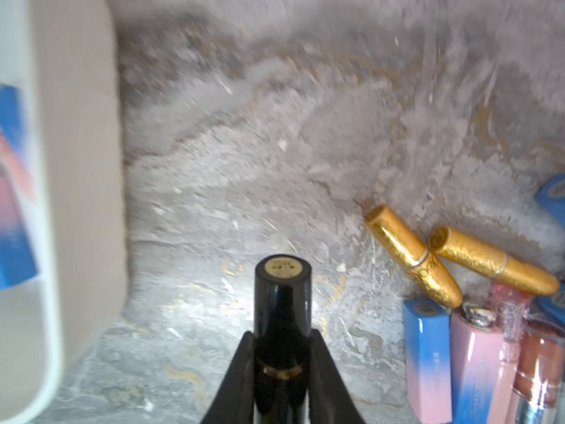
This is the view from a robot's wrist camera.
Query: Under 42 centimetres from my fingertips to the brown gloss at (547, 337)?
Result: yep
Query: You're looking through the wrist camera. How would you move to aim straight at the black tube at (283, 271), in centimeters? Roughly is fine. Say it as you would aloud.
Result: left zero centimetres, up three centimetres
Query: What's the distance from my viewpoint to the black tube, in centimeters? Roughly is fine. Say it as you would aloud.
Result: eight centimetres
